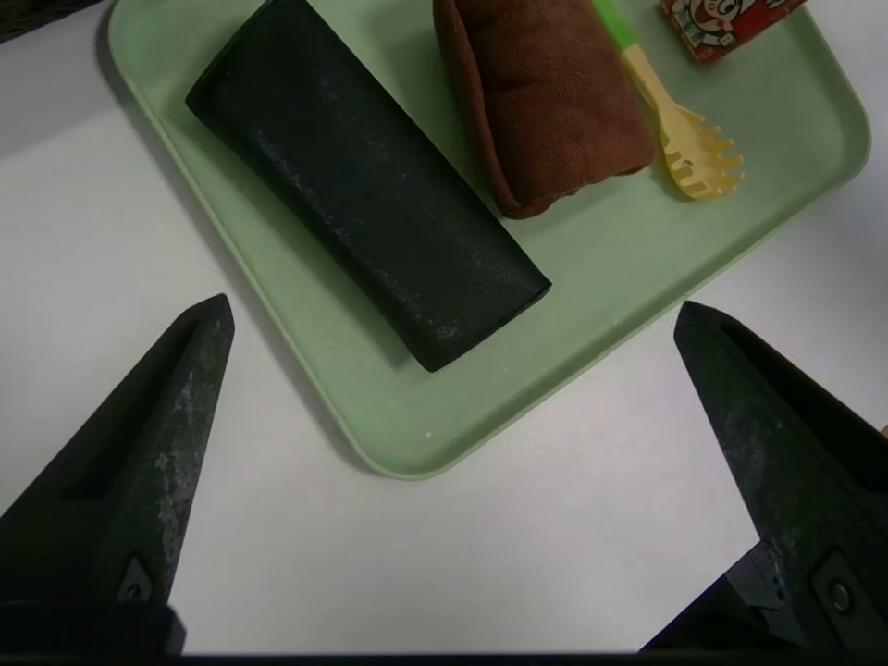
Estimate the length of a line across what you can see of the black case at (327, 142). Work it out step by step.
Real span ≈ 17.2 cm
Edge pixels: (232, 37), (497, 329)
Apparent span = √((497 - 232)² + (329 - 37)²) = 394 px
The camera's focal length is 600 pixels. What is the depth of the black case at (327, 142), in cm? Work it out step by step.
Depth = focal length × real span / apparent span = 600 × 17.2 / 394 = 26.2 cm
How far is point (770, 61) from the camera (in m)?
0.371
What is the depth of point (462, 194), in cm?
27.3
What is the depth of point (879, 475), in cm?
7.7
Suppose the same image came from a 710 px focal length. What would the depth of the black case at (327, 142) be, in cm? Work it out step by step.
Depth = focal length × real span / apparent span = 710 × 17.2 / 394 = 31.0 cm
